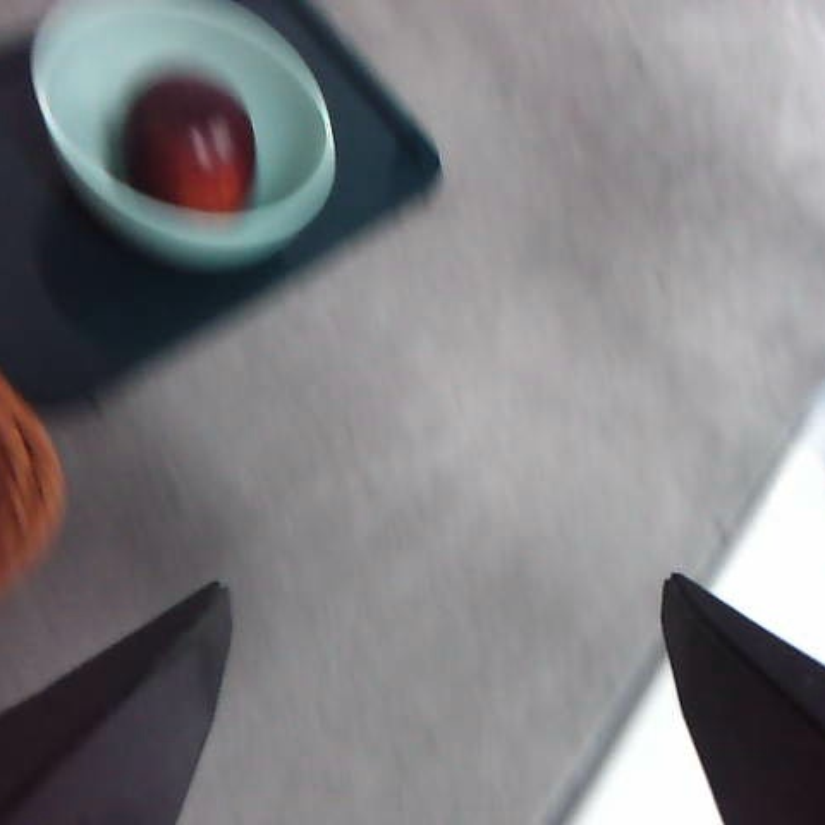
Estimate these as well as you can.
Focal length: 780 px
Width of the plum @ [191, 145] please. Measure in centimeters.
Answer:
Approx. 5.6 centimeters.
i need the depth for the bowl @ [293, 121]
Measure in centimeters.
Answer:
Approx. 38.6 centimeters.
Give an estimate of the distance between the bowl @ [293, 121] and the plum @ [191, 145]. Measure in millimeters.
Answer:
Approx. 66 millimeters.
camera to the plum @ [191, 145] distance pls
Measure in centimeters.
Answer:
Approx. 33.8 centimeters.
